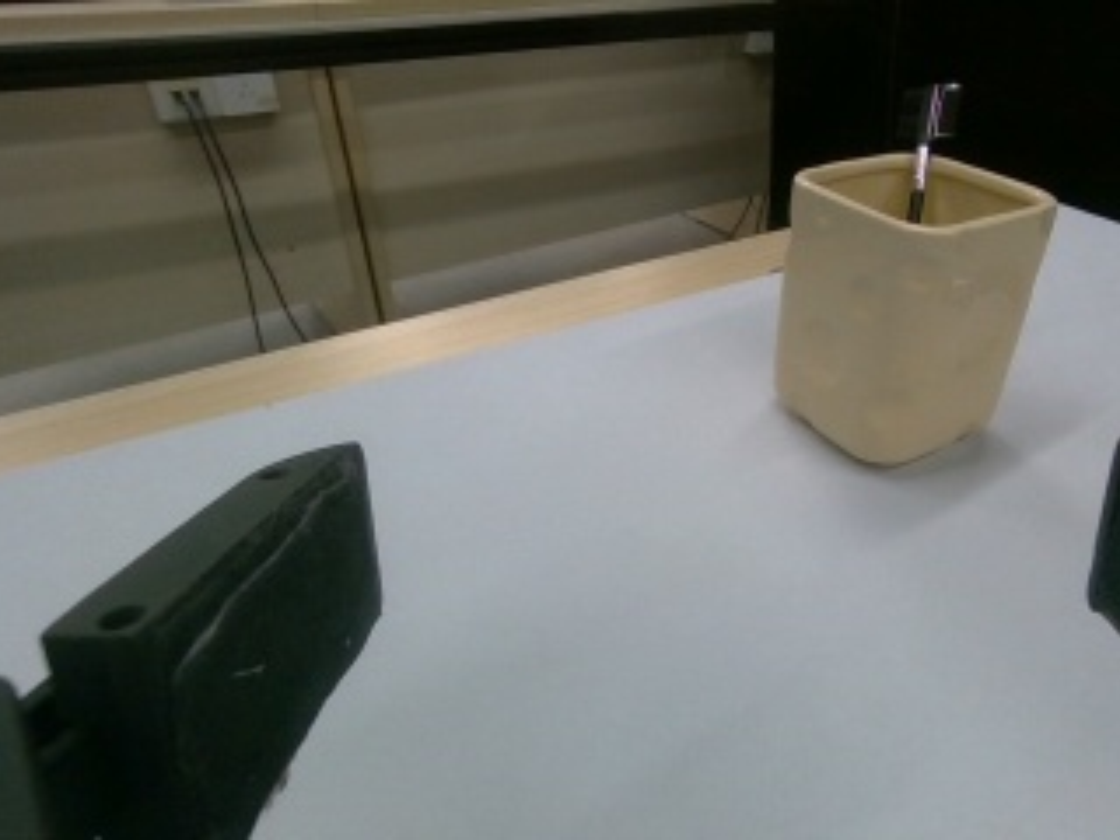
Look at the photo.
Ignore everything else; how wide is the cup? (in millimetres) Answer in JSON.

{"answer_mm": 97}

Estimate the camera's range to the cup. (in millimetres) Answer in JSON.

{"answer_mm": 273}

